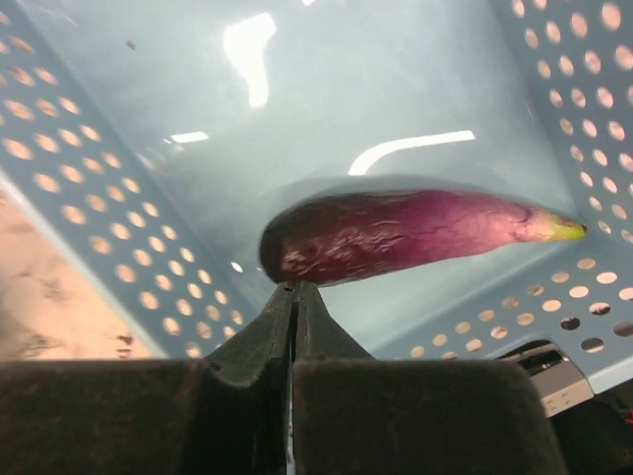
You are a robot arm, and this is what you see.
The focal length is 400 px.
Question: Estimate the distance that separates the purple eggplant at [395, 234] and the light-blue basket at [112, 198]. Give it in m. Digits only.
Answer: 0.136

Question: If I'm looking through this camera, how far away is the light-blue basket at [112, 198]? Give it in m. Digits only.
Answer: 0.179

Question: Please compare point [440, 265] and point [555, 73] and say which is nearer to the camera.
Answer: point [555, 73]

